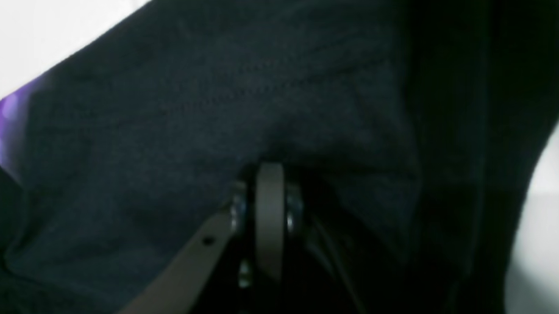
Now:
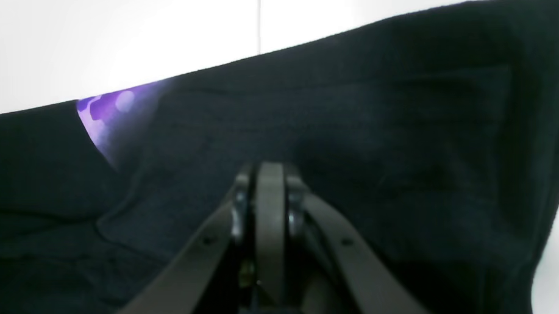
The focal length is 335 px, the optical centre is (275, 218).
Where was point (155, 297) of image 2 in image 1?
on the gripper
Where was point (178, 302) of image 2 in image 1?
on the gripper
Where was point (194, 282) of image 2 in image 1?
on the gripper
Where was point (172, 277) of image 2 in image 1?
on the gripper
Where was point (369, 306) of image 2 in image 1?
on the gripper
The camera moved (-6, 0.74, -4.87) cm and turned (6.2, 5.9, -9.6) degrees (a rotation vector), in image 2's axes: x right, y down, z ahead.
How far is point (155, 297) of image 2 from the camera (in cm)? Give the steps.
Match in image 1: it moves with the camera, so can't triangulate
Depth by eye ≈ 6.7 cm
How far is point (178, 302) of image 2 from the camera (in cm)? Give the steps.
Match in image 1: it moves with the camera, so can't triangulate
Depth by eye ≈ 6.5 cm
